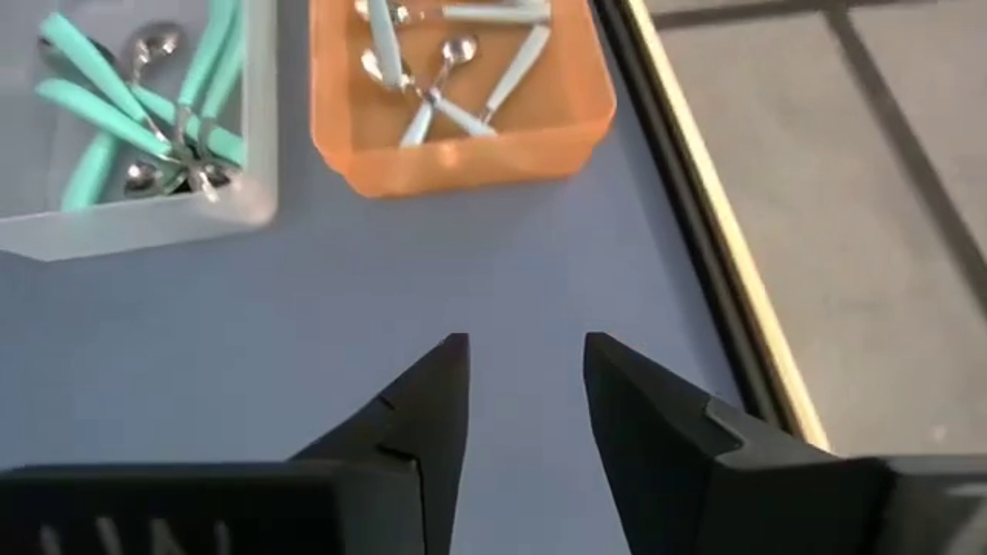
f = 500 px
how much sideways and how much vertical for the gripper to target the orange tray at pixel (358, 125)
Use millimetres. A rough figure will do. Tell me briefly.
You'd go 112 mm left and 31 mm up.
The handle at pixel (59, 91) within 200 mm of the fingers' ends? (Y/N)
N
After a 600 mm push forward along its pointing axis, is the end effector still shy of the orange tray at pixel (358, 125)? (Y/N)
N
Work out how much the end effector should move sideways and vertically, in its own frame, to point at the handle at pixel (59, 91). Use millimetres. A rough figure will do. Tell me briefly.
Go 319 mm left and 56 mm up.
